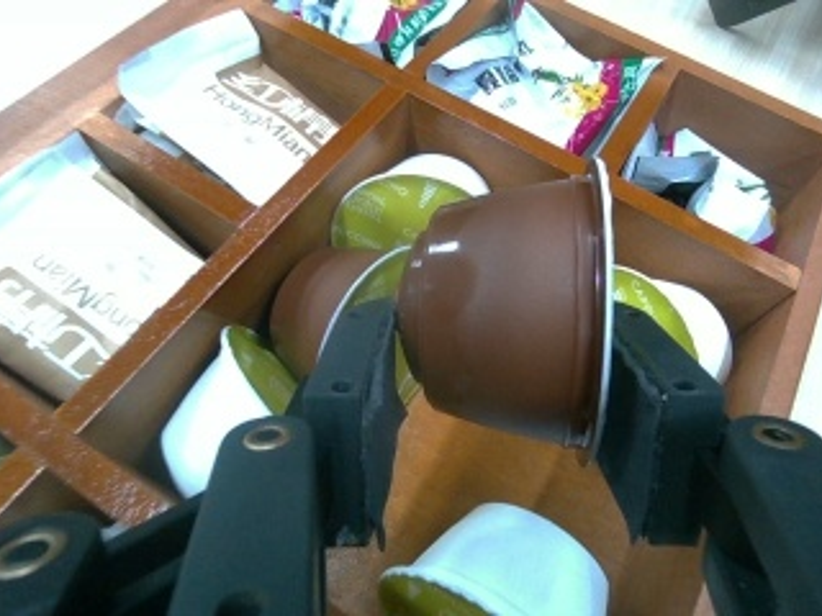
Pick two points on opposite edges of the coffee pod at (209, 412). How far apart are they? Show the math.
Physical span ≈ 3.3 cm
Endpoints: (165, 456), (269, 353)
Span in pixels = √((269 − 165)² + (456 − 353)²) = 146 px
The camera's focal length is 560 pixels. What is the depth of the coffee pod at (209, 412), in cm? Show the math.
Depth = focal length × physical span / span in pixels = 560 × 3.3 / 146 = 12.7 cm
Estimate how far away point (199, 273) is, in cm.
12.7
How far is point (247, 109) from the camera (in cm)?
16.5
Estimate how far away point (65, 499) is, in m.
0.11
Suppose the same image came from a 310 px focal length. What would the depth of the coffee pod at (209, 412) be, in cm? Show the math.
Depth = focal length × physical span / span in pixels = 310 × 3.3 / 146 = 7.0 cm
